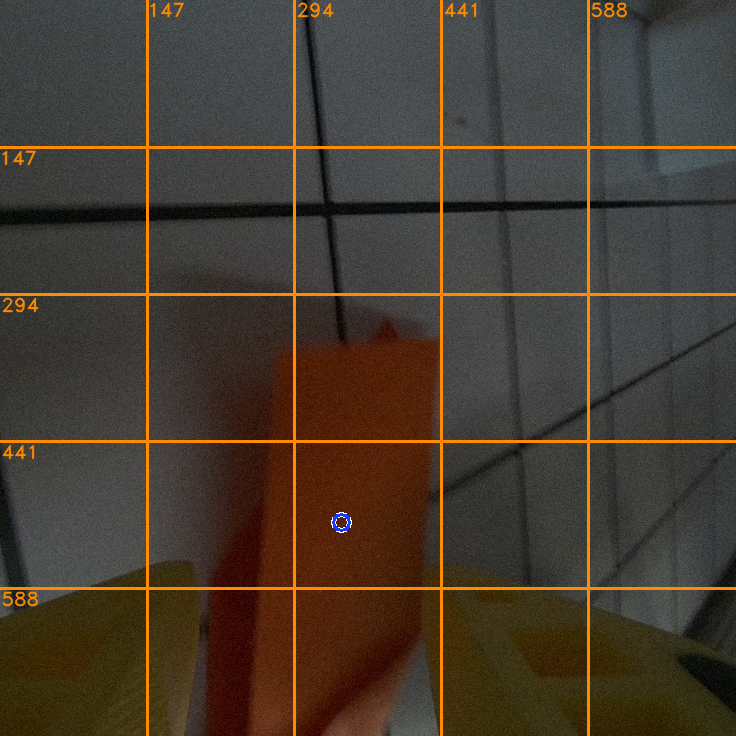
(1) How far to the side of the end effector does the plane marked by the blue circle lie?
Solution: Probably 0.9 centimeters to the right.
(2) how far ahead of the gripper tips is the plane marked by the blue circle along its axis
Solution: 5.8 centimeters or so.
